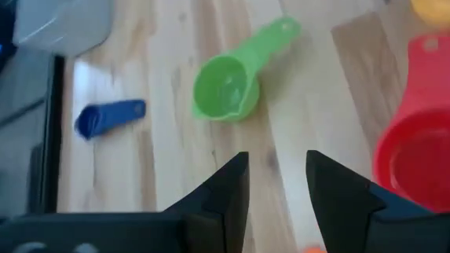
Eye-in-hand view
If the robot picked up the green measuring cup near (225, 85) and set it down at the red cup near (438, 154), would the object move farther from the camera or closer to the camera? closer
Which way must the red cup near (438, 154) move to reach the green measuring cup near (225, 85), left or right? left
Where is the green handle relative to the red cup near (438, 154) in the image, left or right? left
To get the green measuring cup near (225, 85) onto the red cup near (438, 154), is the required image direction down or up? down
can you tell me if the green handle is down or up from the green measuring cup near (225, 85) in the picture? up
